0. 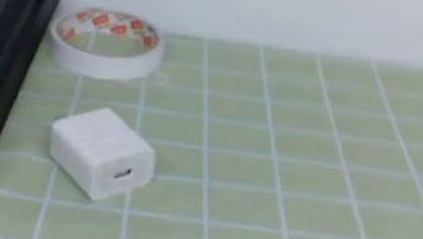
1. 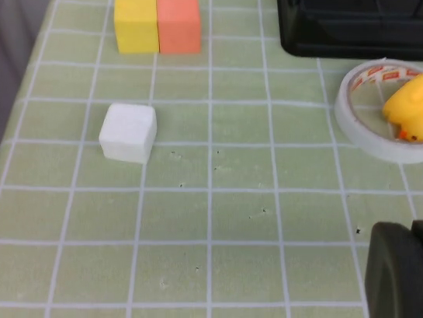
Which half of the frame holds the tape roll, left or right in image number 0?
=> left
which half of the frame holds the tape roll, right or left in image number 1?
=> right
